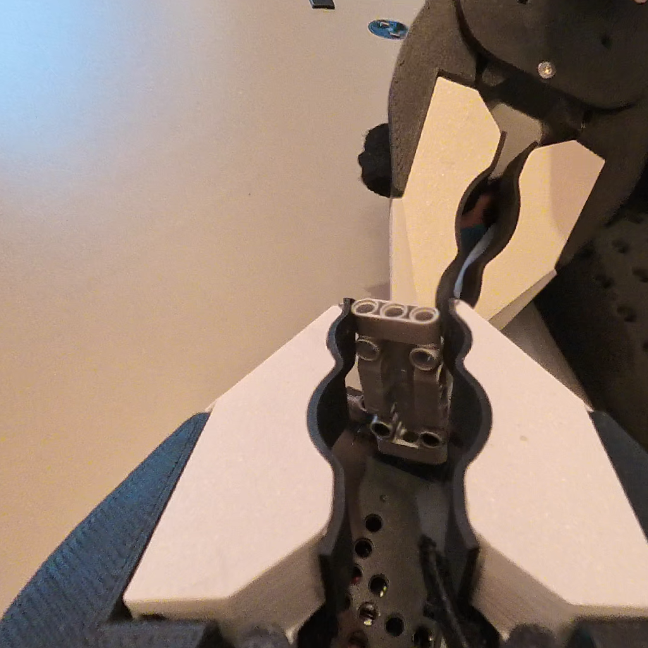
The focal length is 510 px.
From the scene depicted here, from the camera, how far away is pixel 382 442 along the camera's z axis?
0.528 feet

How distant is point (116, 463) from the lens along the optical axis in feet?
0.633

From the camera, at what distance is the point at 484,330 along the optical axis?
0.370 feet

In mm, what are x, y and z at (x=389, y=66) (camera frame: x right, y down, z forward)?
(55, -191, 395)

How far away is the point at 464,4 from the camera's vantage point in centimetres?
16.1

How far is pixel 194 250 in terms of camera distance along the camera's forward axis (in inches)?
10.39

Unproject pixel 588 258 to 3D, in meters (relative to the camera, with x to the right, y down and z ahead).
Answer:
(0.134, -0.032, 0.239)

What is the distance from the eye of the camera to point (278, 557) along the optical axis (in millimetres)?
68

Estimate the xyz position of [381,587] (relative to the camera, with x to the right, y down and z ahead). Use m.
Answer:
(0.020, 0.085, 0.155)

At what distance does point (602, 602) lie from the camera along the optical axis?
0.056 meters

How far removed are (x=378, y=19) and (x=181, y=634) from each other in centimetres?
48.8

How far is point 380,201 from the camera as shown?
294 millimetres

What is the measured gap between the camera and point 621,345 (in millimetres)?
206
